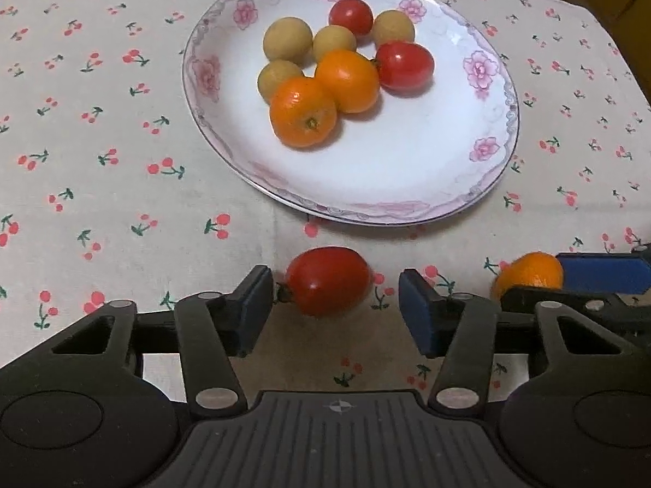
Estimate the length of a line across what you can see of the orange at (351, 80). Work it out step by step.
Real size ≈ 3.6 cm
Endpoints: (329, 52), (371, 106)
Size in the image = sqrt((371 - 329)^2 + (106 - 52)^2) = 68 px
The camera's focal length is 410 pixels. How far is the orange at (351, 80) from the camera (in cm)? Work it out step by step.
Distance from the camera = focal length * real size / size in the image = 410 * 3.6 / 68 = 21.7 cm
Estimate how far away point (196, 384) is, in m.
0.064
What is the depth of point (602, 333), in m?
0.075
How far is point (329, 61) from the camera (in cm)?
20.6
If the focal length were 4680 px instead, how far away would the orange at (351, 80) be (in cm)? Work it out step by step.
Distance from the camera = focal length * real size / size in the image = 4680 * 3.6 / 68 = 247.8 cm
